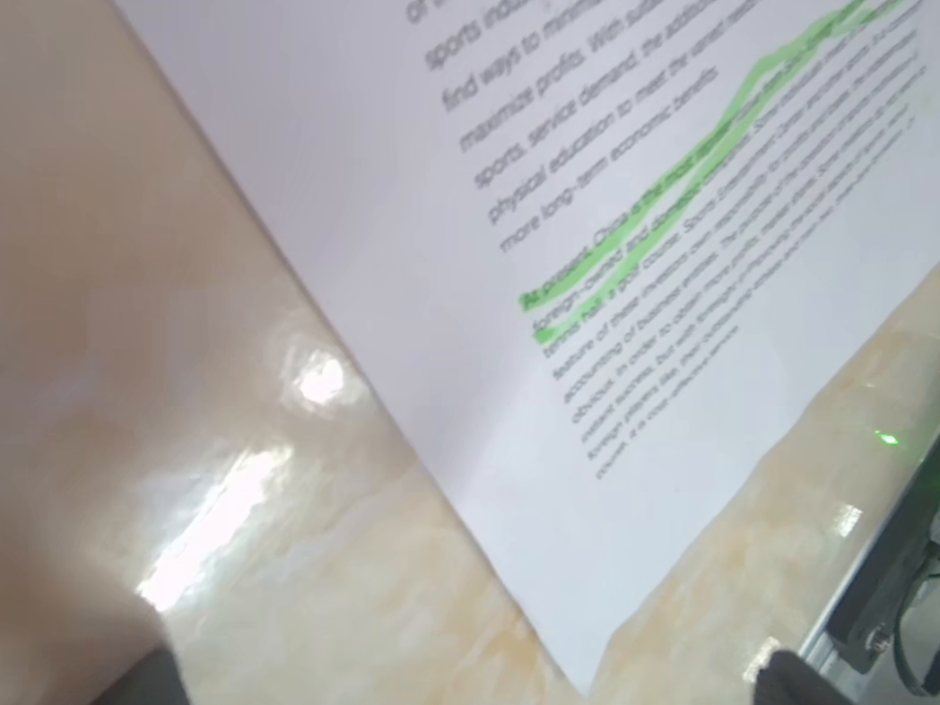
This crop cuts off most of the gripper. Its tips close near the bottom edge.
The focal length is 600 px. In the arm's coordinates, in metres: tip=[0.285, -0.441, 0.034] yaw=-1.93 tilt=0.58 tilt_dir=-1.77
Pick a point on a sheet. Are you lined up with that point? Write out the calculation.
Sheet: at (568, 59)
Spot straight below the gripper: (382, 579)
Gap right in the image ≈ 0.038 m
Gap up in the image ≈ 0.086 m
Image right, in the arm's axes = (cos(yaw), sin(yaw)) = (cos(-1.93), sin(-1.93)) = (-0.352, -0.936)
Image up, in the arm's axes = (-sin(yaw), cos(yaw)) = (0.936, -0.352)
Move = gap right * image right + gap up * image up = 0.038 * (-0.352, -0.936) + 0.086 * (0.936, -0.352) = (0.067, -0.066) m
Target = tip + move = (0.285, -0.441) + (0.067, -0.066) = (0.352, -0.507) m
Distance to move = sqrt(0.067^2 + (-0.066)^2) = 0.094 m
Lined up (within 0.02 m)? 0.094 >= 0.02, so no
